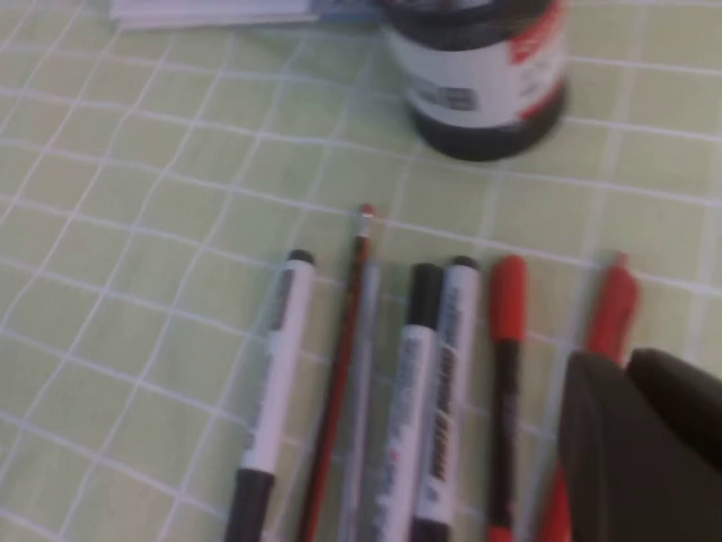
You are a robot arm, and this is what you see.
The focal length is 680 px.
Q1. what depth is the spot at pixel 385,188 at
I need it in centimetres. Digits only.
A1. 36.9

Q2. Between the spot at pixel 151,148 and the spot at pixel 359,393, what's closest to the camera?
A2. spot at pixel 359,393

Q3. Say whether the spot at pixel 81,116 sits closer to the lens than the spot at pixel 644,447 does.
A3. no

